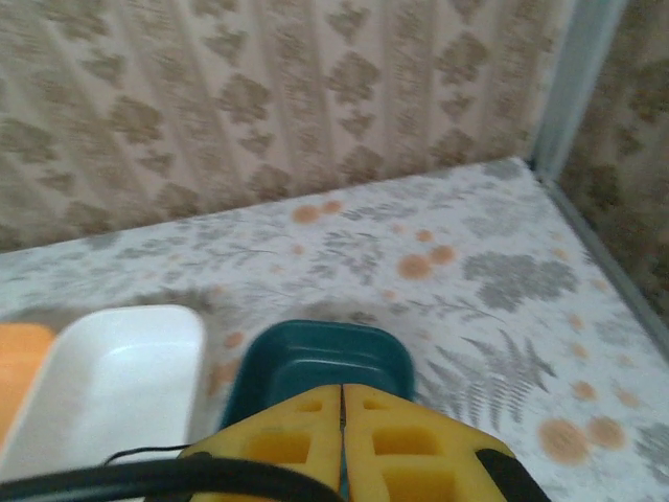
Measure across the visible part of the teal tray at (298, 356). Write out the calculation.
Physical size ~ 15.9 cm
Edges: (236, 377), (405, 351)
Apparent size = sqrt((405 - 236)**2 + (377 - 351)**2) = 171 px
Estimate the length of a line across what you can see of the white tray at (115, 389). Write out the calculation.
Physical size ~ 14.5 cm
Edges: (87, 316), (111, 454)
Apparent size = sqrt((111 - 87)**2 + (454 - 316)**2) = 140 px
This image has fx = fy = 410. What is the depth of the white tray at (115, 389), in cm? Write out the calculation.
Depth = focal length * physical size / apparent size = 410 * 14.5 / 140 = 42.5 cm
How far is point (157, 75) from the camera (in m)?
0.479
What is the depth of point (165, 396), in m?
0.437
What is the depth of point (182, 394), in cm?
43.7
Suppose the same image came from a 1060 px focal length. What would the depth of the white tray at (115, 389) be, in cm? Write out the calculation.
Depth = focal length * physical size / apparent size = 1060 * 14.5 / 140 = 109.8 cm
